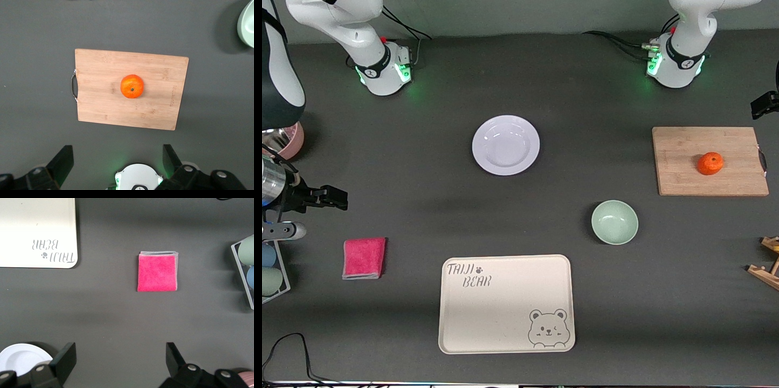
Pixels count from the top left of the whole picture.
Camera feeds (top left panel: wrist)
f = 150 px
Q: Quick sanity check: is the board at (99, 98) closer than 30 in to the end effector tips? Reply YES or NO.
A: YES.
